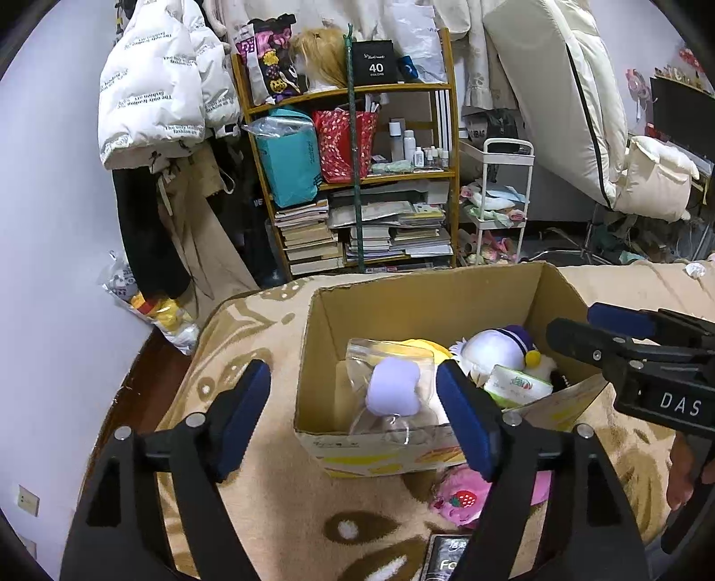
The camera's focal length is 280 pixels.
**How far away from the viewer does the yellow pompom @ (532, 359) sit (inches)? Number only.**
8.1

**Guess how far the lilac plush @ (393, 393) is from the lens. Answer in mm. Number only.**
140

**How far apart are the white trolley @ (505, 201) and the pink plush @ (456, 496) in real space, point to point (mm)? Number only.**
901

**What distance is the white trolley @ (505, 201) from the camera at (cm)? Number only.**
79.3

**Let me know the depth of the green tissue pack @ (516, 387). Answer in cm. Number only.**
17.0

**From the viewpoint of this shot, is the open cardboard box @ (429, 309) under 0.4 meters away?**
Yes

